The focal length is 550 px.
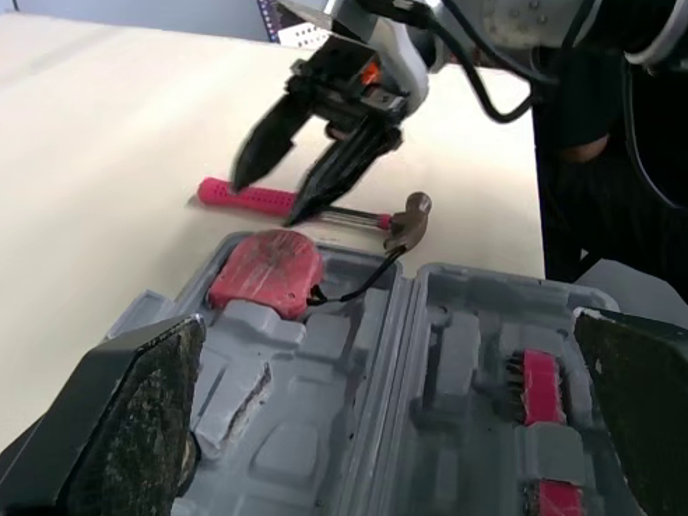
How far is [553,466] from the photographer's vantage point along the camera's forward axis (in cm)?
23.3

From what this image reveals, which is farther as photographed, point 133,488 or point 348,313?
point 348,313

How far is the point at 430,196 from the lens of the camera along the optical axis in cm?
44.9

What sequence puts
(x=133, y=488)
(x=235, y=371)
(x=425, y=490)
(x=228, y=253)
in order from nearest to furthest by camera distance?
(x=133, y=488), (x=425, y=490), (x=235, y=371), (x=228, y=253)

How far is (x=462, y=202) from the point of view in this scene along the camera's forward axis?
17.40 inches

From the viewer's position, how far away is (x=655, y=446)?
0.254ft

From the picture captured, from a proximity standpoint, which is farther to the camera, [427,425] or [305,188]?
[305,188]

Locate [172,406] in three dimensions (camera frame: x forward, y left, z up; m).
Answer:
(0.085, 0.027, -0.023)

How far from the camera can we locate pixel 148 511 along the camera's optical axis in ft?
0.238

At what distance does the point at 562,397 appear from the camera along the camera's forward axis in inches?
10.65

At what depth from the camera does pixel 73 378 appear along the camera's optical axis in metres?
0.070

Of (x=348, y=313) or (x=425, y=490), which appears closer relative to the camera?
(x=425, y=490)

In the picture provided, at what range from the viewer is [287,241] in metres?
0.350

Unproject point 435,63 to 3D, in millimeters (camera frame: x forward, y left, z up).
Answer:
(316, -52, 110)

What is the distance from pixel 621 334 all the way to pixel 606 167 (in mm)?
896

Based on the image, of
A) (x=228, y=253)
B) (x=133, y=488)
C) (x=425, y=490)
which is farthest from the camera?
(x=228, y=253)

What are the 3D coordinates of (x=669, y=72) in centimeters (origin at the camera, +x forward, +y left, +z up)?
(32.6, -19.2, 11.0)

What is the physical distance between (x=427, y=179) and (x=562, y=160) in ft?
1.743

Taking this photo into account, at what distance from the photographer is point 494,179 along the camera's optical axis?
472 millimetres

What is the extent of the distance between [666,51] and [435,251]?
179 millimetres

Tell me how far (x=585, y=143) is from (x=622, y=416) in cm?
87.4

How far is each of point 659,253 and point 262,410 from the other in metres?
0.821

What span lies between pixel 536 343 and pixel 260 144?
0.190 m
